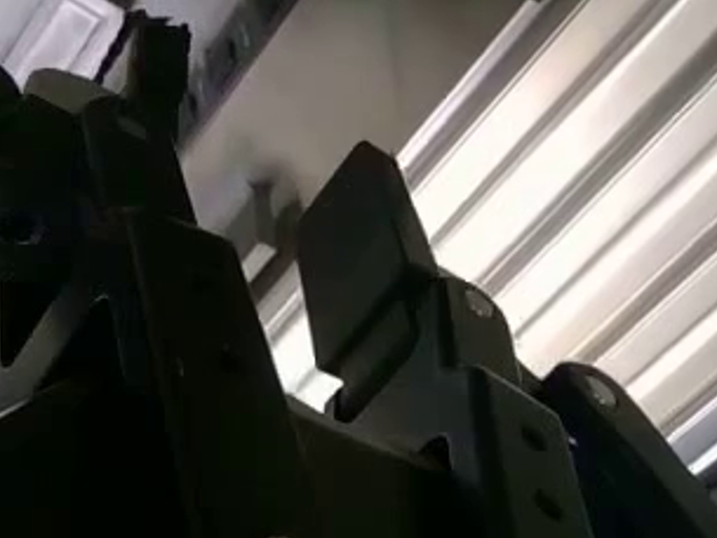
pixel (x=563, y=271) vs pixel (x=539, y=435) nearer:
Pixel (x=539, y=435).
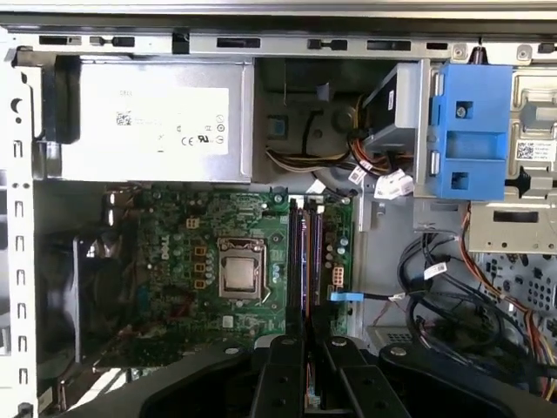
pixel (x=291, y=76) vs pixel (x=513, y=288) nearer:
Pixel (x=291, y=76).
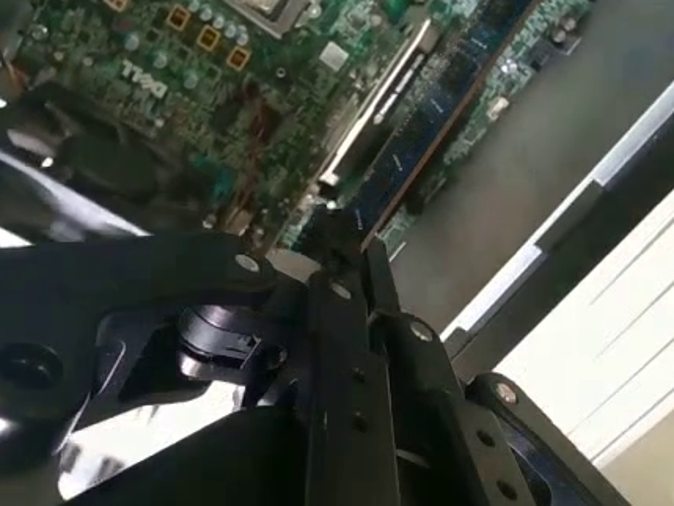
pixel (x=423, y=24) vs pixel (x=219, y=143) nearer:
Pixel (x=423, y=24).
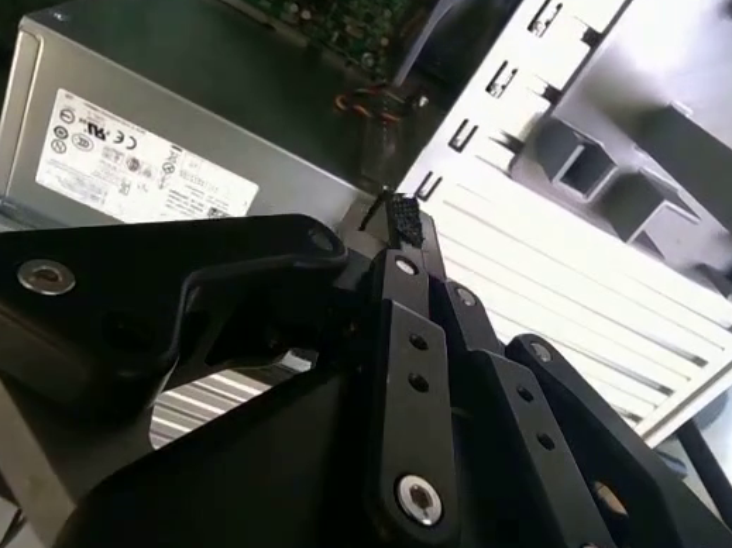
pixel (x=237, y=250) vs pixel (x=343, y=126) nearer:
Pixel (x=237, y=250).
